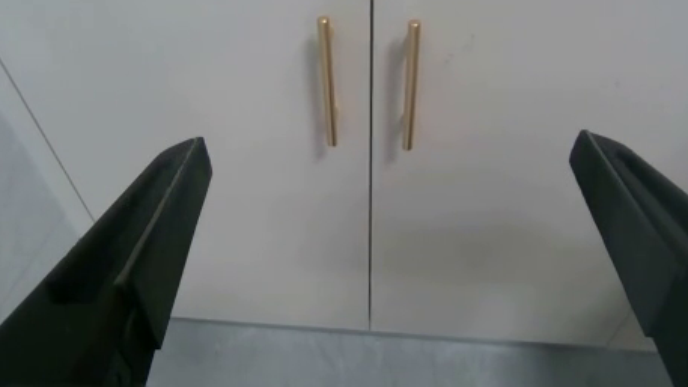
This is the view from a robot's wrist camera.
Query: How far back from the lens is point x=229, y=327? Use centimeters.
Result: 106.2
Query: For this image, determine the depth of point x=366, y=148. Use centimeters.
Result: 54.6
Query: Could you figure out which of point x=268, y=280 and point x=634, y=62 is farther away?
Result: point x=268, y=280
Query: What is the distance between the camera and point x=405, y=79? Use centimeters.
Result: 47.2
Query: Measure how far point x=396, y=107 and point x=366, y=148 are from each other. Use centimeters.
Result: 6.7
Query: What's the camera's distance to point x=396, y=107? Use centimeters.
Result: 49.9
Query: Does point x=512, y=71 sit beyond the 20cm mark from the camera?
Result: yes
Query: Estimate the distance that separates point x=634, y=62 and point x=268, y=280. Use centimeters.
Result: 58.3
